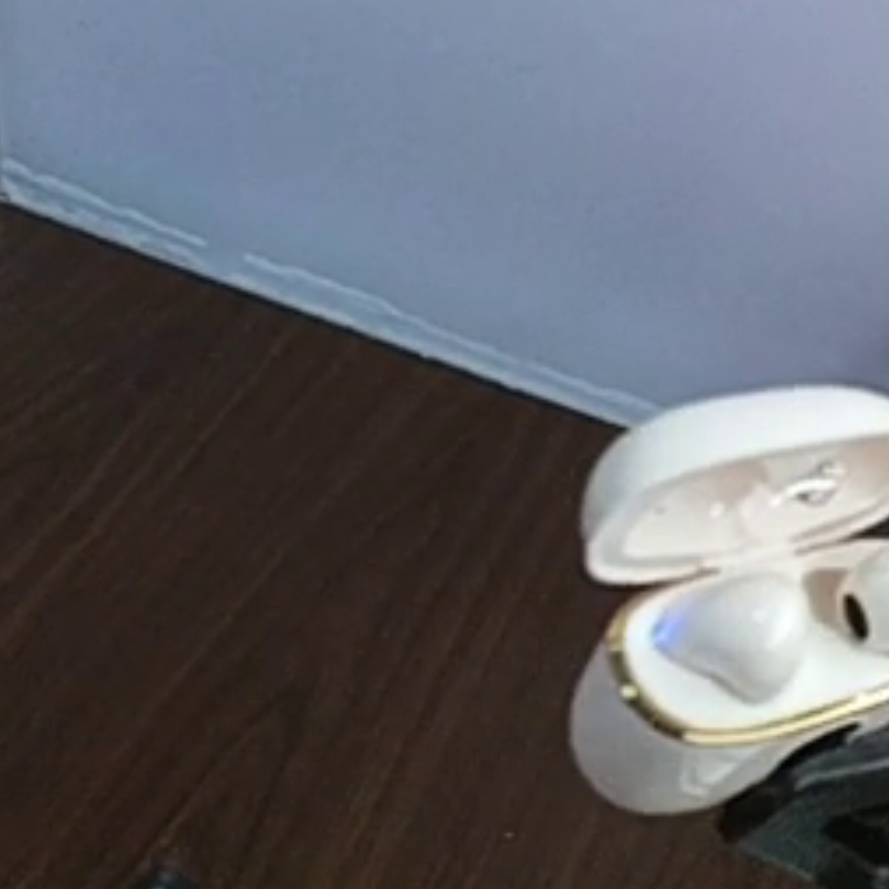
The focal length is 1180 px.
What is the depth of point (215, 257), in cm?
78.4
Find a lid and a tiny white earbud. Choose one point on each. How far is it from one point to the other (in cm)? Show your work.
Lid: pixel (754, 477), depth ≈ 14.0 cm
Tiny white earbud: pixel (733, 635), depth ≈ 12.8 cm
Gap across the image ≈ 1.7 cm
Depth gap = 14.0 - 12.8 = 1.2 cm
Total distance = √(gap across the image² + depth gap²) = √(1.7² + 1.2²) = 2.1 cm
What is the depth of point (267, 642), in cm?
49.9
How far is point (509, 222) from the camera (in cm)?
69.3
